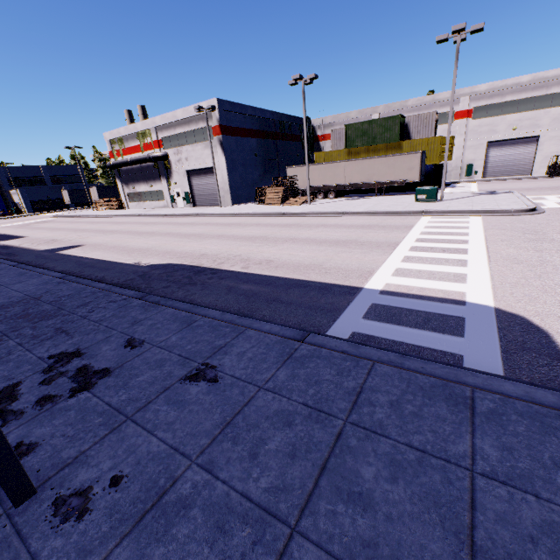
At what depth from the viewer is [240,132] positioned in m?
33.0

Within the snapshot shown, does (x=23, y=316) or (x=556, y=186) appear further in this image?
(x=556, y=186)

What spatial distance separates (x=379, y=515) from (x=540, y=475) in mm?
1576

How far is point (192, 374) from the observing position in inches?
173

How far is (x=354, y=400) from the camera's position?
3621 millimetres

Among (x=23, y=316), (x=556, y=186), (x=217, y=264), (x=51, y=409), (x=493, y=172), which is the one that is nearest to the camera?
(x=51, y=409)

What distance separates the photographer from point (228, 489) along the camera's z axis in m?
2.72

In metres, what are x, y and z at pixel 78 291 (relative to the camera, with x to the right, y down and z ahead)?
(-6.24, 0.37, 8.66)

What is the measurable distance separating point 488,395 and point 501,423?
17.1 inches

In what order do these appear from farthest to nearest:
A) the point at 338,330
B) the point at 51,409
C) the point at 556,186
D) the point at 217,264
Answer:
the point at 556,186 > the point at 217,264 > the point at 338,330 > the point at 51,409

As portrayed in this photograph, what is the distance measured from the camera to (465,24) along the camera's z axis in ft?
51.9

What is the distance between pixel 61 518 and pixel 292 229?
1516 centimetres

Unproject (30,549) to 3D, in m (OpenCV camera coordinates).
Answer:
(-2.15, 2.31, 2.40)

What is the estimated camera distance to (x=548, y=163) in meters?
33.5

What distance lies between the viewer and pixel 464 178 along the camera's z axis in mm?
38219

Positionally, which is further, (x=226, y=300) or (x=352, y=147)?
(x=352, y=147)

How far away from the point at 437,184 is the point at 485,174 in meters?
10.5

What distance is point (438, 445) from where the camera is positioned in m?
2.94

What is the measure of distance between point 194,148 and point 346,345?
35.0 meters

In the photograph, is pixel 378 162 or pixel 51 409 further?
pixel 378 162

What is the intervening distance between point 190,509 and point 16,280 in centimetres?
1229

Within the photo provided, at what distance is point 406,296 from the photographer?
6922mm

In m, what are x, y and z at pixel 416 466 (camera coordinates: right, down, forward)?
(1.35, 1.84, 2.76)
